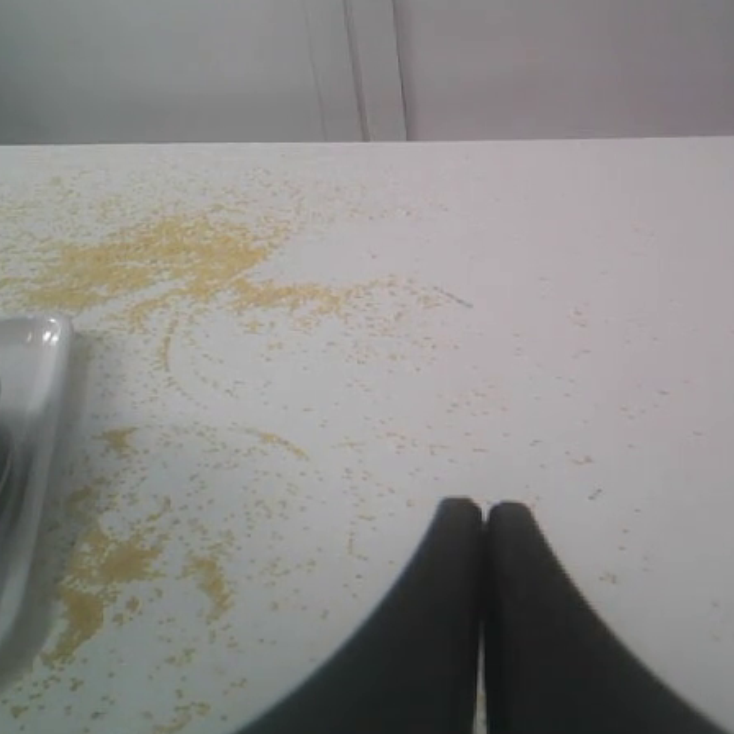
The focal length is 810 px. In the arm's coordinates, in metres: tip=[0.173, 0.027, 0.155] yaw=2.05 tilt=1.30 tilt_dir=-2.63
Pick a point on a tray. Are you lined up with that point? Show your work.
Tray: at (31, 457)
Where the gripper would land, going straight down: below the picture
Gap right in the picture ≈ -0.234 m
Gap up in the picture ≈ 0.208 m
Picture right, in the arm's axes = (cos(yaw), sin(yaw)) = (cos(2.05), sin(2.05)) = (-0.461, 0.887)
Picture up, in the arm's axes = (-sin(yaw), cos(yaw)) = (-0.887, -0.461)
Move = gap right · picture right + gap up · picture up = -0.234 · (-0.461, 0.887) + 0.208 · (-0.887, -0.461) = (-0.077, -0.303) m
Target = tip + move = (0.173, 0.027) + (-0.077, -0.303) = (0.096, -0.276) m
Distance to move = √((-0.077)² + (-0.303)²) = 0.313 m
Lined up (within 0.02 m)? 0.313 ≥ 0.02, so no
